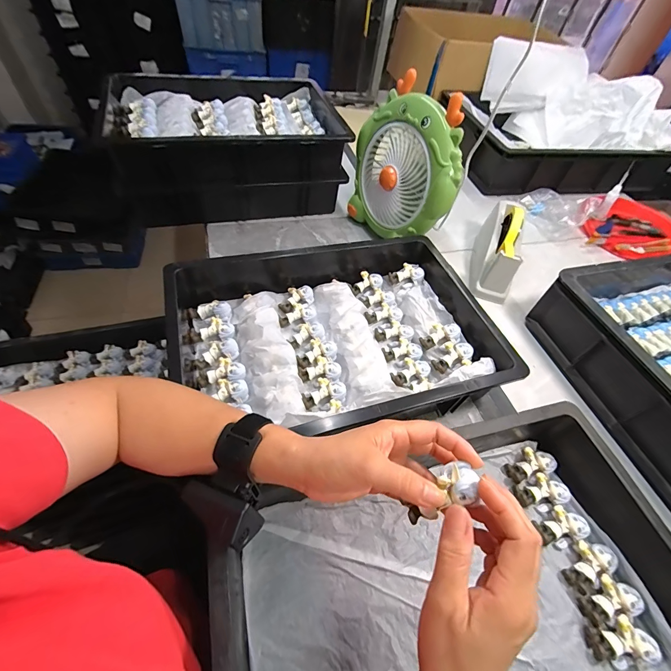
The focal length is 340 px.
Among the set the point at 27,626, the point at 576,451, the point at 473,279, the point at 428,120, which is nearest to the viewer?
the point at 27,626

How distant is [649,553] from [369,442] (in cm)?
39.4

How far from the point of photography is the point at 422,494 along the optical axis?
0.765 ft

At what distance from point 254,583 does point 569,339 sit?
55.4cm

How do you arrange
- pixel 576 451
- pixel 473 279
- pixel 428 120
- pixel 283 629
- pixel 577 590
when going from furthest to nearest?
pixel 473 279
pixel 428 120
pixel 576 451
pixel 577 590
pixel 283 629

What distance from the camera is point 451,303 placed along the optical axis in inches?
22.95

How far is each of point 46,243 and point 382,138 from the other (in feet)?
6.53

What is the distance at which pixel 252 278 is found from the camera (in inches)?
22.94

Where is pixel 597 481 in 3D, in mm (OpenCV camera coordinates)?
(339, 189, 434)

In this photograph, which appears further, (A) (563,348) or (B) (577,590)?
(A) (563,348)

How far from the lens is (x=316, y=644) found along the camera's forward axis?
0.31m

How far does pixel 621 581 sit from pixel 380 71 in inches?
54.69

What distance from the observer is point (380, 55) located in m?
1.07

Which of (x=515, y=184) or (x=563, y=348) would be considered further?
(x=515, y=184)

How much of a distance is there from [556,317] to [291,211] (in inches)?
22.14

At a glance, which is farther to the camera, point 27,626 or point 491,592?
point 491,592

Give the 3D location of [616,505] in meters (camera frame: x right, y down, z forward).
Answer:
(0.348, 0.210, 0.416)

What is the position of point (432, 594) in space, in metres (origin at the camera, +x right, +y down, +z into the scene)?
(0.062, 0.165, 0.214)

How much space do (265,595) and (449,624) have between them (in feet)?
0.68

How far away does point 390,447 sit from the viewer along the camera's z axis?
0.26 meters

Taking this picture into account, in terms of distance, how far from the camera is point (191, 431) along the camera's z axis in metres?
0.28

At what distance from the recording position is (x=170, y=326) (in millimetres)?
396

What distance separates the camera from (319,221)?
752 mm
